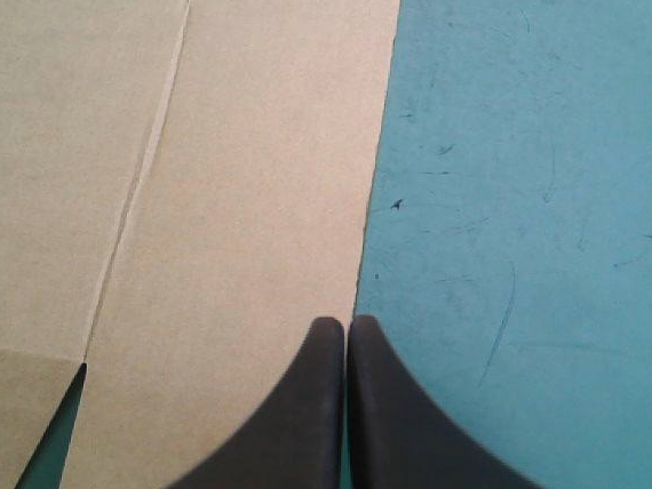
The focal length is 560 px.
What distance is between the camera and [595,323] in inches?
8.77

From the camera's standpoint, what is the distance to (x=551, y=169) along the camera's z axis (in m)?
0.24

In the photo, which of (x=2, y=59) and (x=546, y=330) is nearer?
(x=546, y=330)

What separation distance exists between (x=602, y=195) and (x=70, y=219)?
0.22 m

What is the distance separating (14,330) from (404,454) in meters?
0.21

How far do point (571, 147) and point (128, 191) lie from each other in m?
0.19

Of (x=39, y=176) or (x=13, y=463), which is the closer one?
(x=13, y=463)

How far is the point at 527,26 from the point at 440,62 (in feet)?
0.14

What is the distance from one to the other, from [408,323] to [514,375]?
1.72 inches

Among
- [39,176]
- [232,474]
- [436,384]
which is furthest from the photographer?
[39,176]

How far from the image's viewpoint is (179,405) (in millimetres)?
225

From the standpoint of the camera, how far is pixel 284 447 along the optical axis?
0.07 metres

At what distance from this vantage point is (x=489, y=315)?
22.6 centimetres

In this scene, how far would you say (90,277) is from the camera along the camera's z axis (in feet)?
0.78

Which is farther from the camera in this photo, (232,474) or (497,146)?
(497,146)

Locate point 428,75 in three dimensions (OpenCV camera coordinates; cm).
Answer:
(4.6, -7.6, 25.1)

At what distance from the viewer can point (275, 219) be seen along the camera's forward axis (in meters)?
0.24

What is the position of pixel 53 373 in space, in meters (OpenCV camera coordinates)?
(-0.107, 0.050, 0.230)

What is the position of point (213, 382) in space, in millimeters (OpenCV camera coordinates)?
(-44, 54, 226)

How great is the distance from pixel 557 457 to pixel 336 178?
0.14 metres

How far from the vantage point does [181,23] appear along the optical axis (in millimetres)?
264

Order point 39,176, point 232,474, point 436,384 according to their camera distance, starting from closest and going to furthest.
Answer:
1. point 232,474
2. point 436,384
3. point 39,176

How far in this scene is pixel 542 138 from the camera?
241mm
